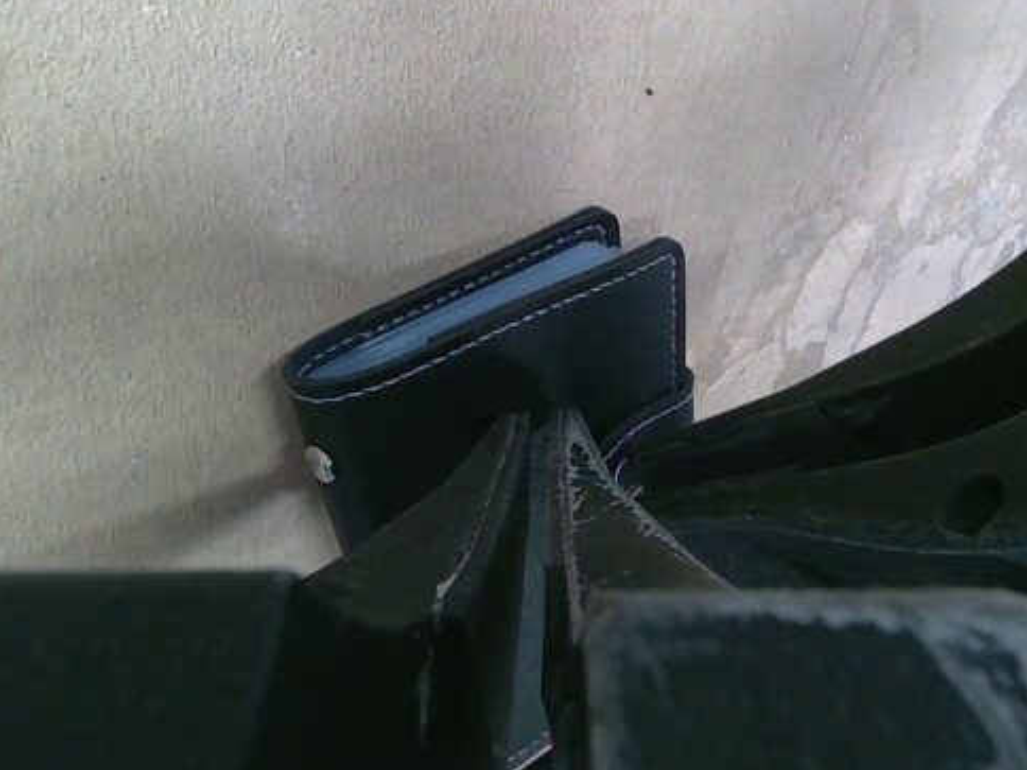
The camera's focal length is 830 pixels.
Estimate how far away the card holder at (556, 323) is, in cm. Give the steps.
Real span ~ 7.8 cm
Edges: (314, 470), (684, 300)
Span in the image = sqrt((684 - 314)**2 + (470 - 300)**2) = 407 px
Depth = focal length * real span / span in the image = 830 * 7.8 / 407 = 15.9 cm
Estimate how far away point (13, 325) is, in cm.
10.7
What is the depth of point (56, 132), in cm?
10.3
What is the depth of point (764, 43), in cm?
18.5
